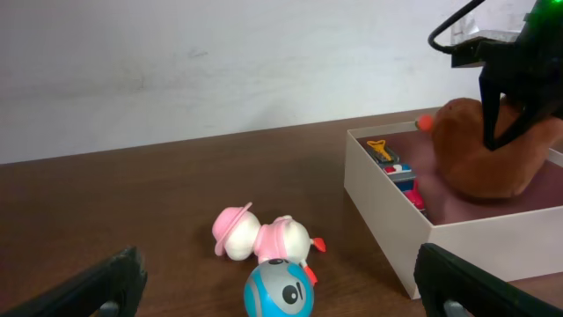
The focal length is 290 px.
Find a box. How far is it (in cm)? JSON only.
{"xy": [507, 240], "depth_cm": 24.4}
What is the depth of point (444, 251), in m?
0.08
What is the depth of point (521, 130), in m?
0.26
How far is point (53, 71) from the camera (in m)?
0.51
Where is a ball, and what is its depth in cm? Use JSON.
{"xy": [278, 286], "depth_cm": 22.0}
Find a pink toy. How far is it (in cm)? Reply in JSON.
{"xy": [278, 240], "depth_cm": 28.4}
